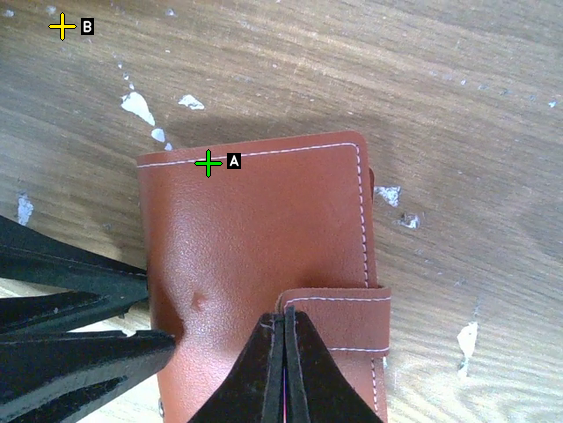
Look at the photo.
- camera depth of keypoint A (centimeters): 10.2
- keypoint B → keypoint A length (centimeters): 7.4
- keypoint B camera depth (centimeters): 11.7
